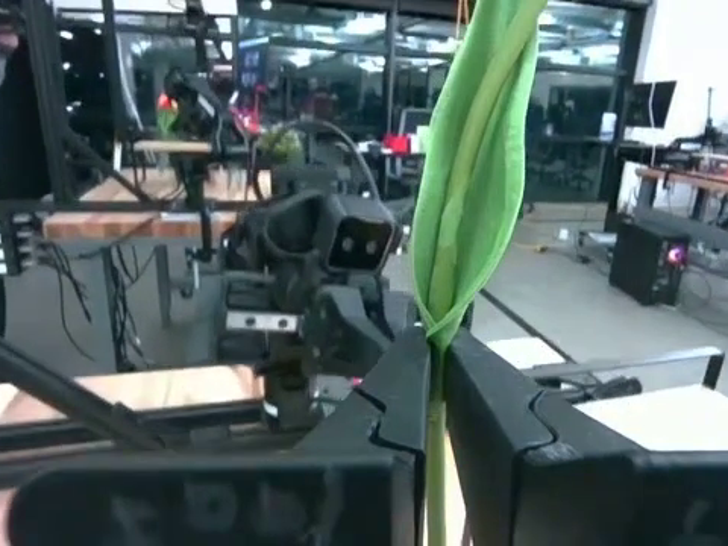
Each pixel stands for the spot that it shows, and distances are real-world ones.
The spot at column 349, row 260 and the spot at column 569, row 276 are three thousand four hundred twelve millimetres apart.
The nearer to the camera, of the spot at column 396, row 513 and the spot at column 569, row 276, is the spot at column 396, row 513.
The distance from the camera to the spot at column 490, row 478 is sixty-eight millimetres.
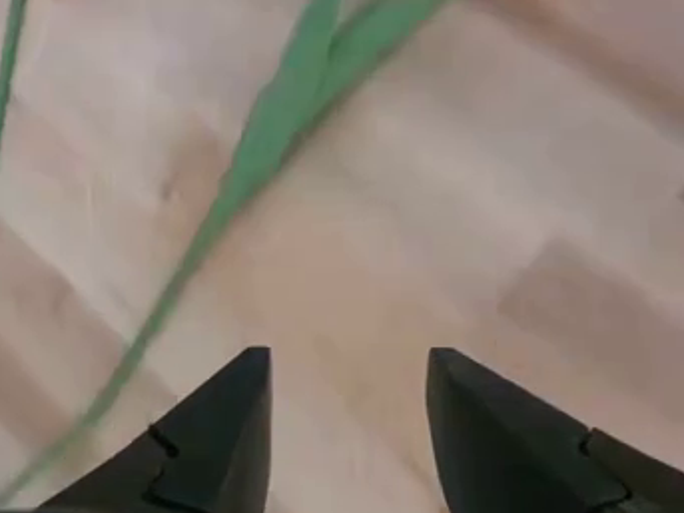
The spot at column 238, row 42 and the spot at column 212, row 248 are seventy-nine millimetres apart.
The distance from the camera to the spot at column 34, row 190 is two hundred eighty millimetres.
